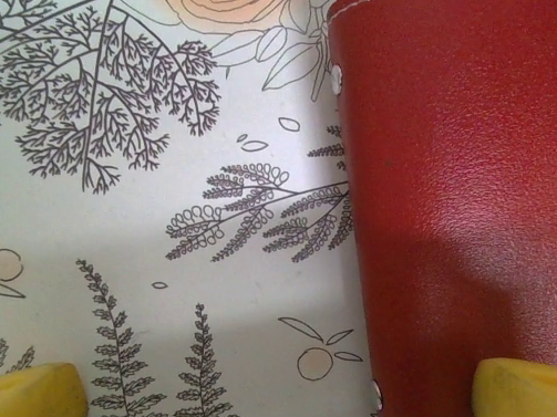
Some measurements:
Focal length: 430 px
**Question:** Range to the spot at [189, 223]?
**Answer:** Along the camera's viewing axis, the spot at [189, 223] is 10.1 cm out.

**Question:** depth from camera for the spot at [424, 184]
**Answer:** In this image, the depth of the spot at [424, 184] is roughly 8.8 cm.

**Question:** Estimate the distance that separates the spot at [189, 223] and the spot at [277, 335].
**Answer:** The direct distance between the spot at [189, 223] and the spot at [277, 335] works out to 3.3 cm.

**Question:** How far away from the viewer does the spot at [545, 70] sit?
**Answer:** The spot at [545, 70] is at a depth of 8.9 cm.

